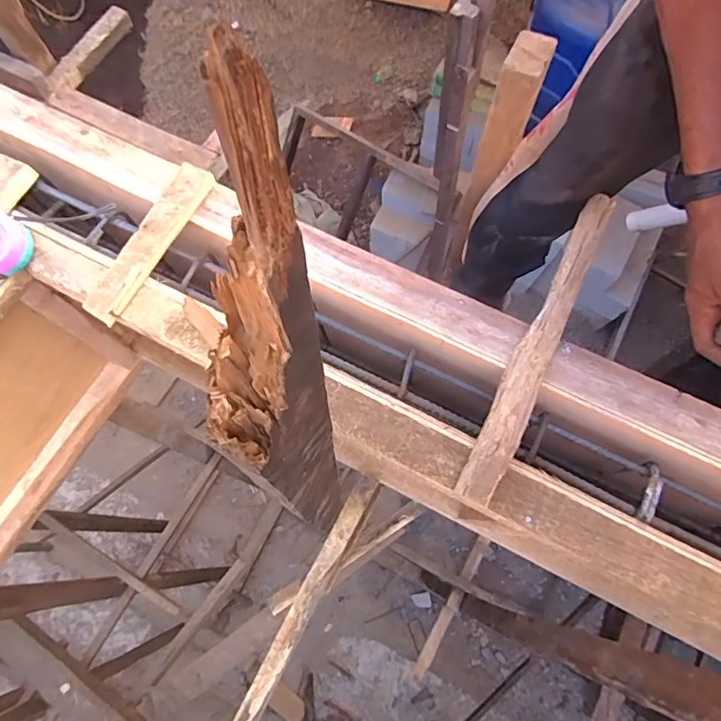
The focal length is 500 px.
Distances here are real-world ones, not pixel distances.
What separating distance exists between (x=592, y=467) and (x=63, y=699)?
70.29 inches

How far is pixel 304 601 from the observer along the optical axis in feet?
2.75

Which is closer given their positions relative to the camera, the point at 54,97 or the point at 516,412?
the point at 516,412

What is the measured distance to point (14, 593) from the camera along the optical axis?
1292 mm

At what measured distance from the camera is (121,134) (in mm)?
1200

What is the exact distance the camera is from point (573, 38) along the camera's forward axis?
2.34 metres

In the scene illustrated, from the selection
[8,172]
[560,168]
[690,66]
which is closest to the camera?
[690,66]

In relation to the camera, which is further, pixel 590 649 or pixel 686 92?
pixel 590 649

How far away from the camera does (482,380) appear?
0.65 meters

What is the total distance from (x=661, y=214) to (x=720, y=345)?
2.09m

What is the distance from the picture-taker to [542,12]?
2.33 m

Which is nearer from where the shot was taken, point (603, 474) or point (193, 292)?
point (193, 292)

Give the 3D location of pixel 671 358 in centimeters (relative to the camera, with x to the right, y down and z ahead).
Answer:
(65.7, -0.4, 105.2)

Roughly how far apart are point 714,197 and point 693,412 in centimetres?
30.1

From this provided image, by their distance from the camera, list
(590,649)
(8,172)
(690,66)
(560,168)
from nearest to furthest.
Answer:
1. (690,66)
2. (560,168)
3. (8,172)
4. (590,649)

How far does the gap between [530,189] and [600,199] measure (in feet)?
0.30

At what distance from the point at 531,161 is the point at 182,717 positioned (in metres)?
1.92

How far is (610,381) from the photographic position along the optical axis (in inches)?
23.65

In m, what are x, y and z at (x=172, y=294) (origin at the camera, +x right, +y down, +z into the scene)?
(-0.246, -0.086, 0.651)

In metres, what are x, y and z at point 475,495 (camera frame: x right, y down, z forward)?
(0.126, 0.147, 0.543)

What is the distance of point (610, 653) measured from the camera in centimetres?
77.3

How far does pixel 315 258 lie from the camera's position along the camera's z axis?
0.66m

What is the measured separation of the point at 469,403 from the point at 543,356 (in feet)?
0.71
